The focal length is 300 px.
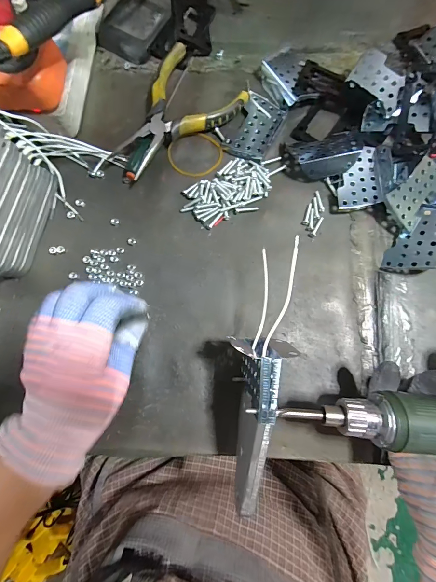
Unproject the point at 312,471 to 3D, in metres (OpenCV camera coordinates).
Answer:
(0.126, 0.240, 0.398)

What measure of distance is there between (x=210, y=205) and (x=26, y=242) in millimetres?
178

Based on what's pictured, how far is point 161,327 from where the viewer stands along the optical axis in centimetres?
28.1

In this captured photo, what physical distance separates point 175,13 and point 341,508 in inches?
24.49

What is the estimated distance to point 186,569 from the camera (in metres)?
0.256

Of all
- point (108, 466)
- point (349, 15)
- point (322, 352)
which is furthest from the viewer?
point (108, 466)

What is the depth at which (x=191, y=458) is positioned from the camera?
0.380 metres

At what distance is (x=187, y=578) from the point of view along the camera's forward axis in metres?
0.251

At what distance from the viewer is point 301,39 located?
345mm

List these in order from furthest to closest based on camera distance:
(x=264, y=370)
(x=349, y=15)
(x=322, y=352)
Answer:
(x=349, y=15), (x=322, y=352), (x=264, y=370)

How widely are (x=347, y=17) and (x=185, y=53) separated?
0.637 ft

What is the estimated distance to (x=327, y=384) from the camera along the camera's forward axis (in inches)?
10.64

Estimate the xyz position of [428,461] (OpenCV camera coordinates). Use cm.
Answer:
(15.2, 12.3, 21.5)

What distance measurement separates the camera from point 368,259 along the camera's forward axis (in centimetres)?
29.2

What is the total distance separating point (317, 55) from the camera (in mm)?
338

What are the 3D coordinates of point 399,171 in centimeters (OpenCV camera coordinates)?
(17.2, -11.3, 28.3)

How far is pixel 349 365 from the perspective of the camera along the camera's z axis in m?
0.274

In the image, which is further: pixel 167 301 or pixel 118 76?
pixel 118 76

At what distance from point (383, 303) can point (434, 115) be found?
0.192 metres

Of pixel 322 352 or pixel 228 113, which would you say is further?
pixel 228 113

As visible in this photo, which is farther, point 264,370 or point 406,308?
point 406,308

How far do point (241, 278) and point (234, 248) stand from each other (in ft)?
0.105

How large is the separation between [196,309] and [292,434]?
0.463 ft
